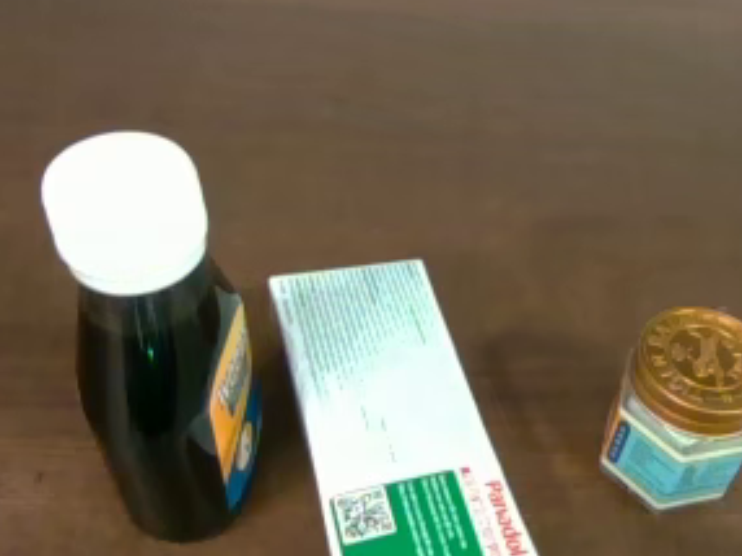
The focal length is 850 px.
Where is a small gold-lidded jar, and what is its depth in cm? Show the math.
Location: (701, 372)
Edge pixels: (647, 503), (728, 314)
Apparent size = √((728 − 647)² + (503 − 314)²) = 206 px
Real size ≈ 6.1 cm
Distance from the camera = focal length × real size / apparent size = 850 × 6.1 / 206 = 25.2 cm
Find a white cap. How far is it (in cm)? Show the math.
Location: (118, 185)
Edge pixels: (106, 133), (145, 292)
Apparent size = √((145 − 106)² + (292 − 133)²) = 164 px
Real size ≈ 3.4 cm
Distance from the camera = focal length × real size / apparent size = 850 × 3.4 / 164 = 17.6 cm
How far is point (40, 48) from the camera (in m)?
0.395
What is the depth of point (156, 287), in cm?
17.5
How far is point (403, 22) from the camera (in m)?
0.445
